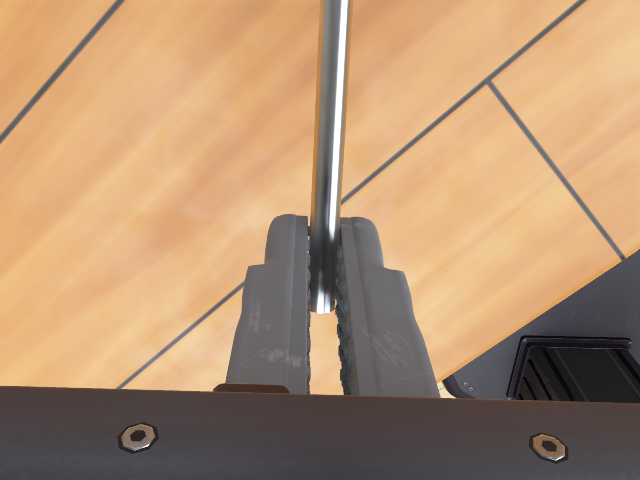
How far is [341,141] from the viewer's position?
0.140m

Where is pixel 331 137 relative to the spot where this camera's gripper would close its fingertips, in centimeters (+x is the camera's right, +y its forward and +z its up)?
(0.2, -2.5, 2.7)

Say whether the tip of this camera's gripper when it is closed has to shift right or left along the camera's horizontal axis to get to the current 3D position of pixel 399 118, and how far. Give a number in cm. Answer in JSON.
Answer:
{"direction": "right", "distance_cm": 3.6}

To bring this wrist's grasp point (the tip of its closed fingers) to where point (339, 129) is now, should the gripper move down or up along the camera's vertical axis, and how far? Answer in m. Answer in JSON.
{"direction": "up", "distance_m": 0.029}

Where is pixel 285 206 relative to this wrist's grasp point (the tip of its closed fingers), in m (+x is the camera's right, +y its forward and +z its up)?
(-0.017, 0.114, 0.018)

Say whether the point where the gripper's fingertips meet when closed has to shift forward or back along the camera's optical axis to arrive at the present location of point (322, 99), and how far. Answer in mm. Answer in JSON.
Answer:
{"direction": "back", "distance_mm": 28}

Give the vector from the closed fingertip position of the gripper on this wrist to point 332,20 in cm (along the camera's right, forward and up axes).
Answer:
(0.2, -3.3, 5.2)

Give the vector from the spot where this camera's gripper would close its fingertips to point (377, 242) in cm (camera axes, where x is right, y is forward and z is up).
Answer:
(1.4, -1.7, 0.1)

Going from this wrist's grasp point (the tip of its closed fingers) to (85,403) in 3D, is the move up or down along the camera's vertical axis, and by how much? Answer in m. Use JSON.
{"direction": "down", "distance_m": 0.019}

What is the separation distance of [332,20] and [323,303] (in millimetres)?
71

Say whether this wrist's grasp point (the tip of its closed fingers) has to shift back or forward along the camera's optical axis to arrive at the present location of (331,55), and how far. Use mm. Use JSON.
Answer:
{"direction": "back", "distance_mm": 31}

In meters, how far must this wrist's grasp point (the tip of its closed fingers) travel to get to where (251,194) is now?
0.118

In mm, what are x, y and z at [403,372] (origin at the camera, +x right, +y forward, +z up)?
(15, 100, -23)

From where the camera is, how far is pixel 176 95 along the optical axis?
0.252 metres

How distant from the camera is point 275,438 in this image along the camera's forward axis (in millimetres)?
69

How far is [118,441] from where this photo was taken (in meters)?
0.068

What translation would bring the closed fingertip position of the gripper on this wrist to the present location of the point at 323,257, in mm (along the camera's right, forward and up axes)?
(0, -16, -3)

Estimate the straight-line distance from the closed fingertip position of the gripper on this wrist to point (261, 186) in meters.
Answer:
0.116
